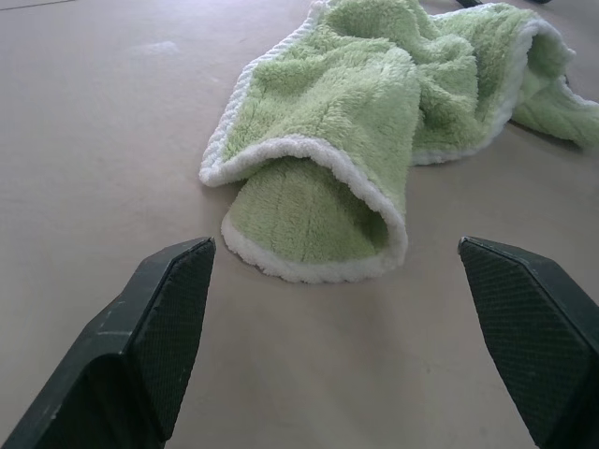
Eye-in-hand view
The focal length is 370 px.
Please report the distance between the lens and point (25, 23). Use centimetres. around 19.8 cm
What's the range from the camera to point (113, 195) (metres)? around 0.146 m
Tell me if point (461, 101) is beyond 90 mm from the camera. yep
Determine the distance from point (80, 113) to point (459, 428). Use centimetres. around 20.0 cm
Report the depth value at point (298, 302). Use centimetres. around 13.2 cm
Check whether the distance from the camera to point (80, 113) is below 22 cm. yep
